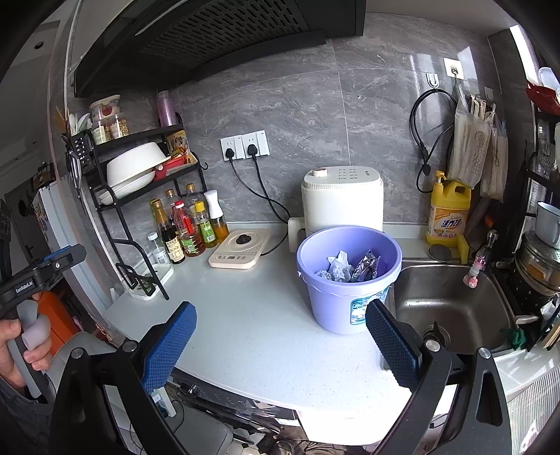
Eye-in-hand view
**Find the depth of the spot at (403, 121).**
It's 48.9cm away.

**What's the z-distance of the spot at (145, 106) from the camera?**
Somewhere near 61.5cm.

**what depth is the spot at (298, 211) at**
Depth: 75.7cm.

